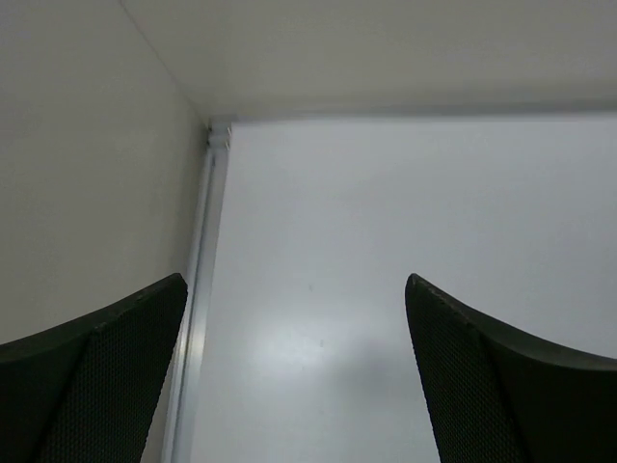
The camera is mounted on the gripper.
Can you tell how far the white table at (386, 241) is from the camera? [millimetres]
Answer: It's 568 millimetres away.
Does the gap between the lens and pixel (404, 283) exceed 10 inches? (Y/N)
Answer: Y
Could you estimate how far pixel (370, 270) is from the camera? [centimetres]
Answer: Roughly 55.8 centimetres from the viewpoint.
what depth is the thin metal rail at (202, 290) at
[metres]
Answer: Depth: 0.585 metres.
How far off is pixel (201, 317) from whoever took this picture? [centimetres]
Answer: Pixel (201, 317) sits about 57.2 centimetres away.
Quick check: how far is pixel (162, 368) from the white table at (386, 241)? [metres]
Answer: They're about 0.477 metres apart.
